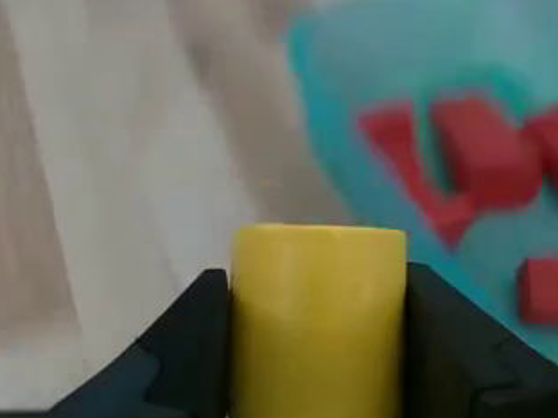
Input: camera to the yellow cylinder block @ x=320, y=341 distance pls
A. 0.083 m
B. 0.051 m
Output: A
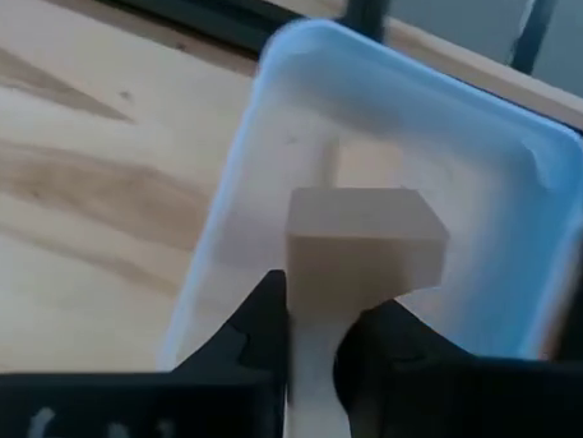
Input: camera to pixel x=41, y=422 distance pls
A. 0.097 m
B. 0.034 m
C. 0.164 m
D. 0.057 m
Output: B
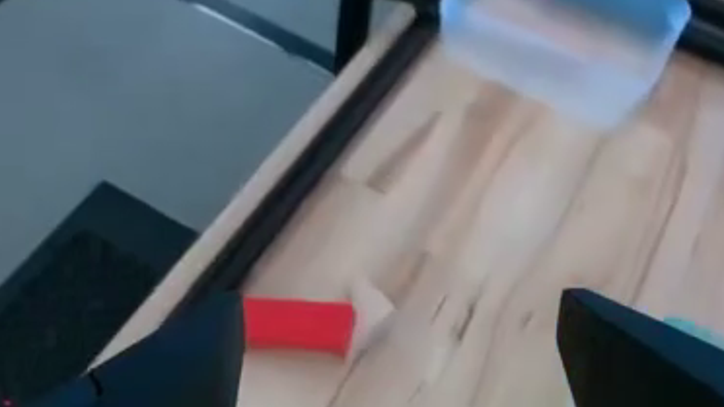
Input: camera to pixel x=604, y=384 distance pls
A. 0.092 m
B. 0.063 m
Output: A
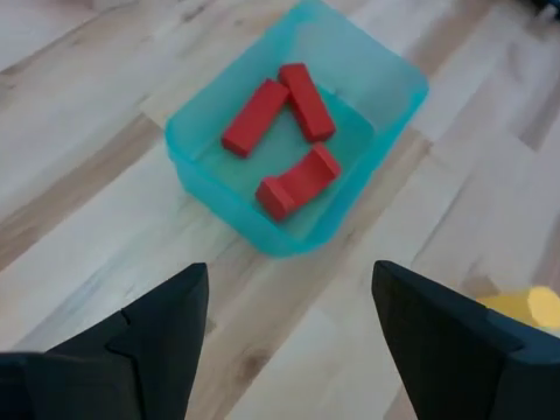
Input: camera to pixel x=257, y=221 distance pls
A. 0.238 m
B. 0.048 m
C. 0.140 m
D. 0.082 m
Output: A
